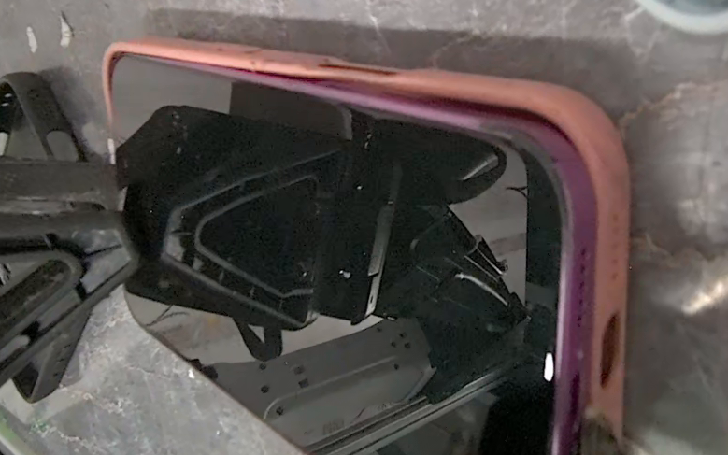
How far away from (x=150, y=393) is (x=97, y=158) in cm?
8.1

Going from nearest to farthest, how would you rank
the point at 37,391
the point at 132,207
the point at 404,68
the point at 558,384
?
1. the point at 558,384
2. the point at 404,68
3. the point at 132,207
4. the point at 37,391

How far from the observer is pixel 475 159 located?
3.74 inches

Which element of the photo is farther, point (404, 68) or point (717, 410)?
point (404, 68)

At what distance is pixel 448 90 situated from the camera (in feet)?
0.336

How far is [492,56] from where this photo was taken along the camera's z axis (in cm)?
10.4

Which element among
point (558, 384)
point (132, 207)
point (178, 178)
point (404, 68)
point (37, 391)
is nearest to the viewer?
point (558, 384)

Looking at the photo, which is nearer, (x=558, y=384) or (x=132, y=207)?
(x=558, y=384)

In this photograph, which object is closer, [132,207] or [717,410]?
[717,410]

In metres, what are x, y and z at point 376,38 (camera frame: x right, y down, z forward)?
(0.003, -0.035, 0.123)

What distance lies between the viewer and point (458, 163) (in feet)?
0.320

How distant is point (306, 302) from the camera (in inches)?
5.35

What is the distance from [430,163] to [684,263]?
0.042m

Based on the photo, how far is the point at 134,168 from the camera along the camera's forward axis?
7.20 inches

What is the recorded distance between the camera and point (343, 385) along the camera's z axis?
13.3cm

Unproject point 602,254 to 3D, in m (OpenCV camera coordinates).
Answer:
(0.034, 0.004, 0.088)

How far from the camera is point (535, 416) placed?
0.315 ft

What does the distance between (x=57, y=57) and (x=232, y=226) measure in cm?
13.0

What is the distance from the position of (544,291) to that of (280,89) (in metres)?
0.065

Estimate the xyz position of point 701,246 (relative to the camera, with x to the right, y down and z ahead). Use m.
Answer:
(0.049, 0.003, 0.086)

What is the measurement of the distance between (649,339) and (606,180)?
0.027 meters

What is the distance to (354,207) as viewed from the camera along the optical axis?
11.9 centimetres
